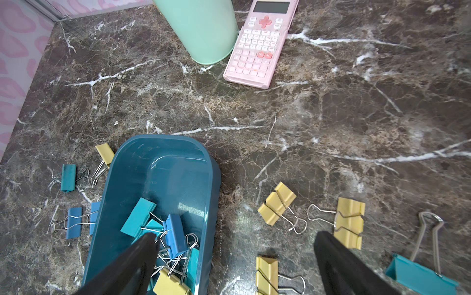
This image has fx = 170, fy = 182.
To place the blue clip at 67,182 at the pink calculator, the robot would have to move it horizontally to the right in the image.
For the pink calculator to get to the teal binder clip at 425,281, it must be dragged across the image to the right.
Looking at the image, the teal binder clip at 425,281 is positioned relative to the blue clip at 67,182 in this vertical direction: down.
